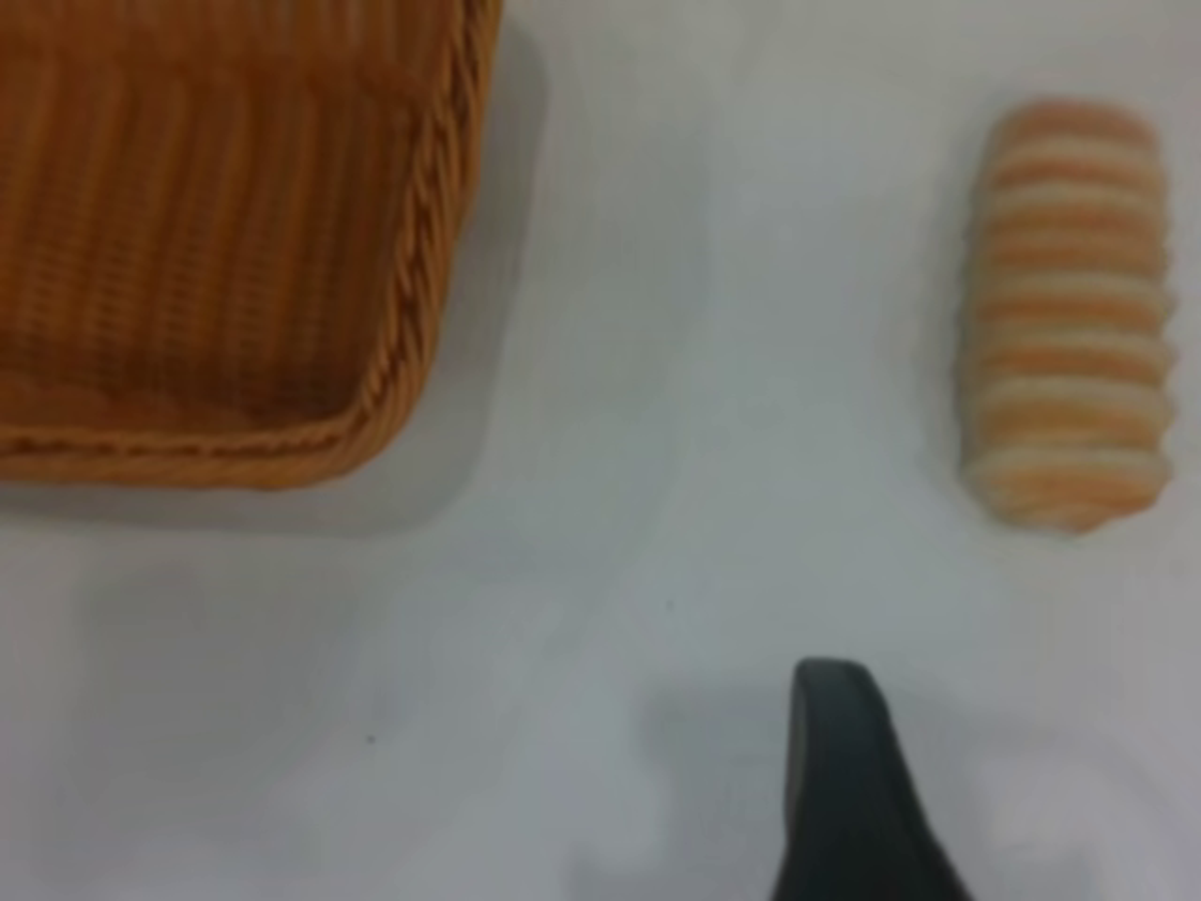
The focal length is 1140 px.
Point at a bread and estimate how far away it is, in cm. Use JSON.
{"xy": [1064, 365], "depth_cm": 34.6}
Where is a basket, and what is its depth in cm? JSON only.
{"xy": [239, 177], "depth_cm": 39.6}
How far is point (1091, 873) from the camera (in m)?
0.347
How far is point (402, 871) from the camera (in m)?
0.349
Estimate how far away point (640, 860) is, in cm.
34.9
